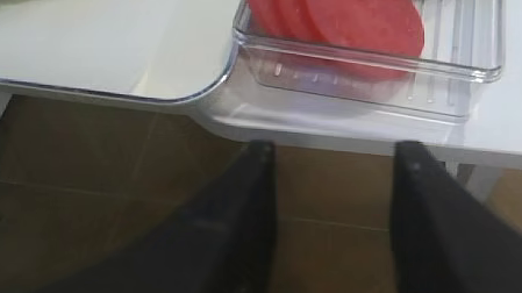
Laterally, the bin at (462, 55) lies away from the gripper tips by three inches to the right.
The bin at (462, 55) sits thirteen inches from the camera.
